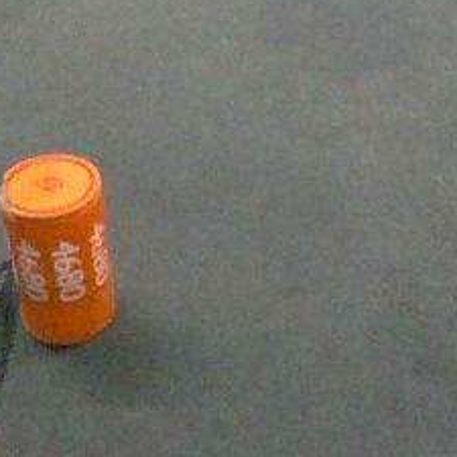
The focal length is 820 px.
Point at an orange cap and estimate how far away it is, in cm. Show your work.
Location: (57, 246)
Edges: (45, 154), (72, 343)
Apparent span = √((72 - 45)² + (343 - 154)²) = 191 px
True span ≈ 9.0 cm
Distance from the camera = focal length × true span / apparent span = 820 × 9.0 / 191 = 38.6 cm
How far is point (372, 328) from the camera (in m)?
0.40
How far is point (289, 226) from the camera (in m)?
0.47
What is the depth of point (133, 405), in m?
0.36
